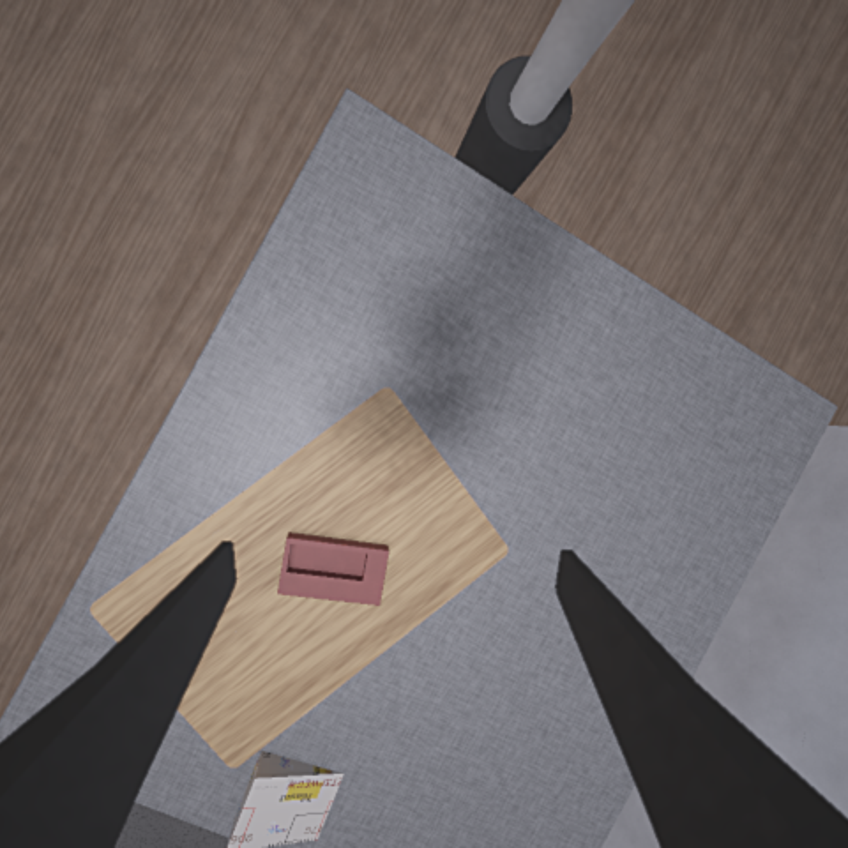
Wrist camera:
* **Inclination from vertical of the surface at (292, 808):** 69 deg
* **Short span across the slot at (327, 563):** 0.028 m
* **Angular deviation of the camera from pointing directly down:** 11 deg
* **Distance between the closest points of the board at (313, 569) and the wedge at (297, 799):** 0.174 m
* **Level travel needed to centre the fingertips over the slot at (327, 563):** 0.119 m
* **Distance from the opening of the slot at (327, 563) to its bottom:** 0.014 m
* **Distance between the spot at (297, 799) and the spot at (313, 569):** 0.235 m
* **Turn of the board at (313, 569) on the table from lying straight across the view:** 10 deg
